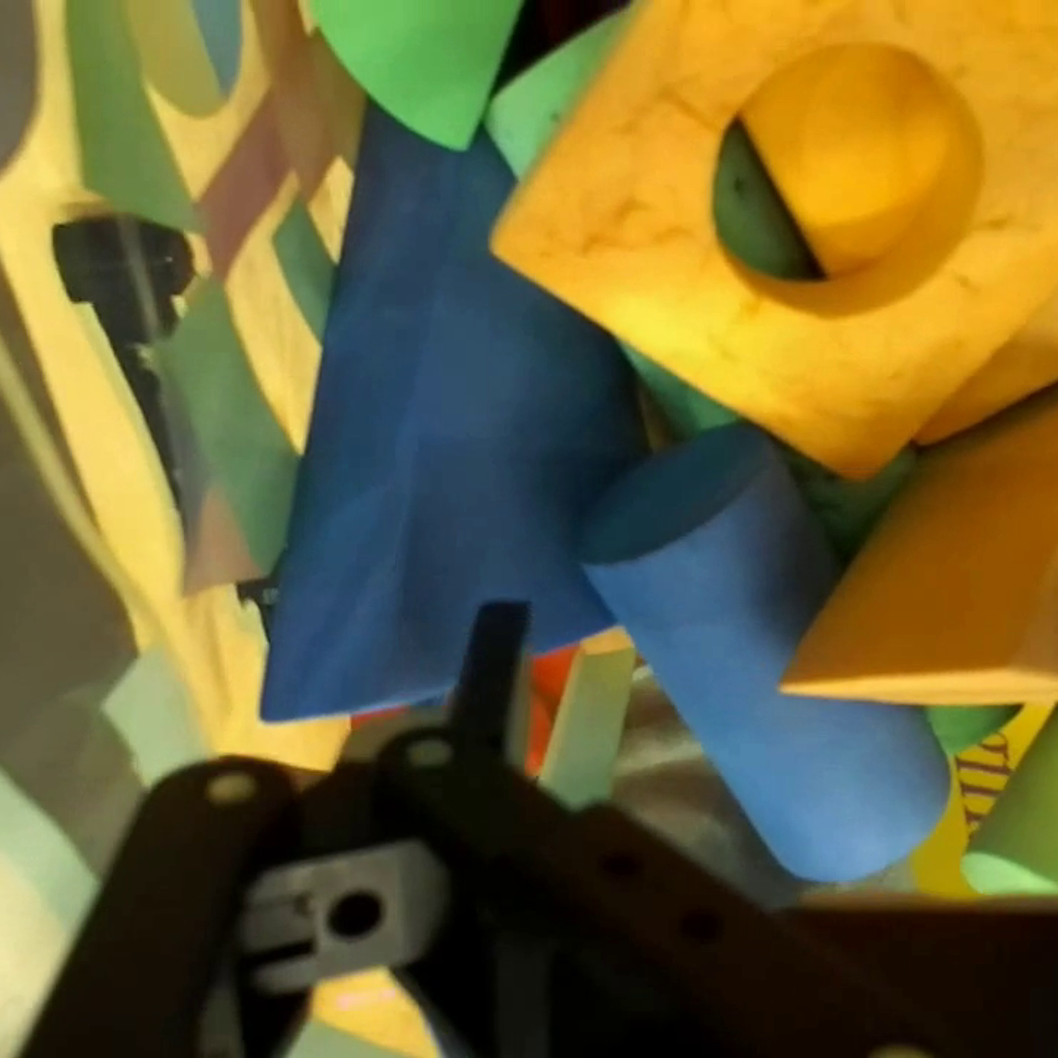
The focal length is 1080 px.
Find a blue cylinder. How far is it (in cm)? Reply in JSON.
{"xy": [706, 553], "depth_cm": 17.0}
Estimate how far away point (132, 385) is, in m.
0.143
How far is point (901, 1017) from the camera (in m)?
0.072
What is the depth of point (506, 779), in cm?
10.8
